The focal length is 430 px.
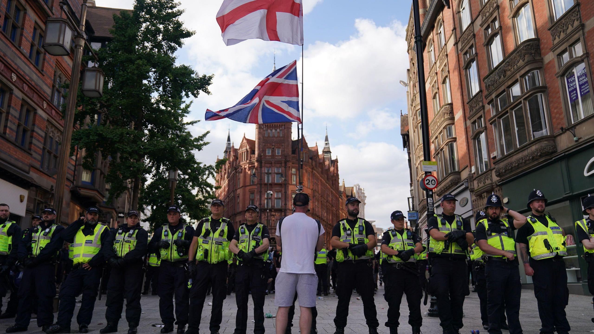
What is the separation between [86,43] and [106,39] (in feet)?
63.4

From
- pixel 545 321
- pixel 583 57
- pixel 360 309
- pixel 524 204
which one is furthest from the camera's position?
pixel 524 204

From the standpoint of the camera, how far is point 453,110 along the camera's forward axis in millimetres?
26297

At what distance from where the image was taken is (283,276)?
5.05 m

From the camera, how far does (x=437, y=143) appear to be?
2938cm

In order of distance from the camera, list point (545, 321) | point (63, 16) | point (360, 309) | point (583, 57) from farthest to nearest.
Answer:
point (63, 16) → point (583, 57) → point (360, 309) → point (545, 321)

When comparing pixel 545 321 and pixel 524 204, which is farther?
pixel 524 204

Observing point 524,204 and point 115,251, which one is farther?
point 524,204

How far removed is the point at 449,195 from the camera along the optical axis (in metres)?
6.90

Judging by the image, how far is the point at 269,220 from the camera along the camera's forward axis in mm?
70562

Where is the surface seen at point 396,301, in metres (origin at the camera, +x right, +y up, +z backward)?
(1.55, -2.09, -6.67)

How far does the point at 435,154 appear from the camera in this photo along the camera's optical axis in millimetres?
30109

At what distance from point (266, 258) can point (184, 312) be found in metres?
1.74

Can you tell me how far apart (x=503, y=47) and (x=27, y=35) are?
21194mm

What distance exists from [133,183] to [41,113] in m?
5.38

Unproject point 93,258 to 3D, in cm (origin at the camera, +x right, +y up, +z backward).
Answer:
(-353, -159, -741)

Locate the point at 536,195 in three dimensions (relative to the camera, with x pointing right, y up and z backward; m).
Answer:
(3.69, -0.44, -6.58)

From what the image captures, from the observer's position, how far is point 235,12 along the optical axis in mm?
11781

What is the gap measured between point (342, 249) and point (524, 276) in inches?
604

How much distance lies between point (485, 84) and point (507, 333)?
16.2 metres

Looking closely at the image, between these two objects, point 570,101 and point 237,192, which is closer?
point 570,101

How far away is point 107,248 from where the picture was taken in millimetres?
7465

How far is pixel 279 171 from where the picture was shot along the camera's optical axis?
7394 cm
